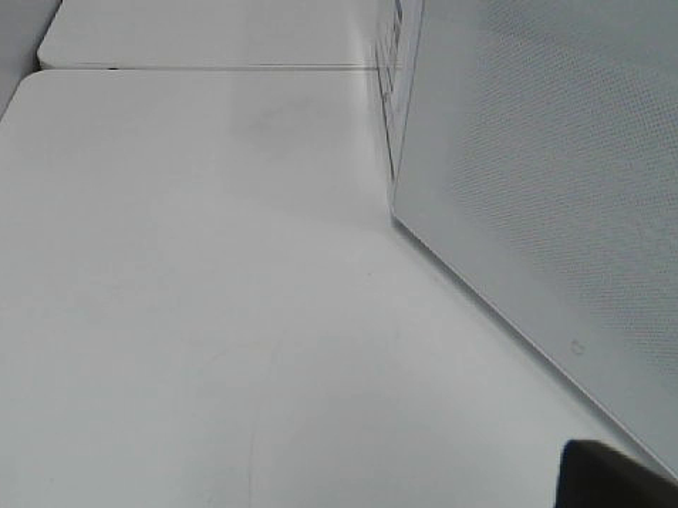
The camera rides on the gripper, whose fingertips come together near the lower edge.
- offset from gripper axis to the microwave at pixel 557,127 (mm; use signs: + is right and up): [+154, +31]
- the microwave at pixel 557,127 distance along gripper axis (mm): 274
